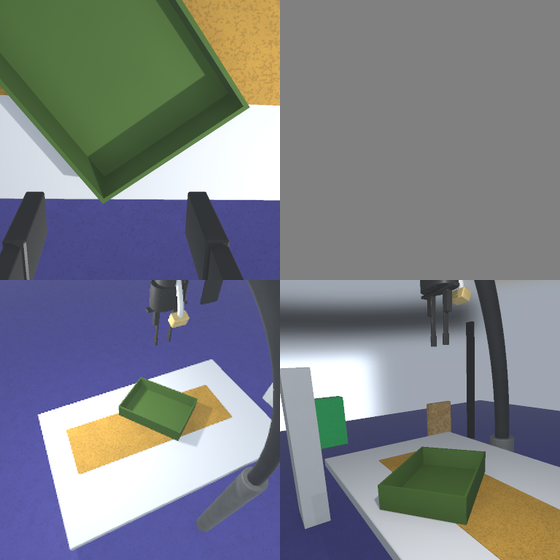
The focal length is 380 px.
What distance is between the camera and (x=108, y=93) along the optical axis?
45.2cm

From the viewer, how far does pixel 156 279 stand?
1.48 m

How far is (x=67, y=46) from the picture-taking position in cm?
42.9

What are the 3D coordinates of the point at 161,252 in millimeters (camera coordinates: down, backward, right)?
(419, -1437, 79)

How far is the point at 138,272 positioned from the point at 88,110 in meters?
1.14

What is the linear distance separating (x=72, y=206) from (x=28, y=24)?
100.0 centimetres

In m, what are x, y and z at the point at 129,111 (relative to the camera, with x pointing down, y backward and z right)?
(-0.035, -0.461, -0.012)

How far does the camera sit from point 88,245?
140.7cm

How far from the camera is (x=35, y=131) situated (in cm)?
46.7

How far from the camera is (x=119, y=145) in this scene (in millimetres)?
476

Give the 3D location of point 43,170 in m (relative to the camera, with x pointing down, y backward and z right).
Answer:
(0.039, -0.486, -0.124)

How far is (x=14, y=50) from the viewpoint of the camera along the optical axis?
42.6cm

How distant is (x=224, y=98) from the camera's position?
0.46m

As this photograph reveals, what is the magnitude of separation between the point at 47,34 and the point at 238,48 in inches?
8.55

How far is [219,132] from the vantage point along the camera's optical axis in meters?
0.48
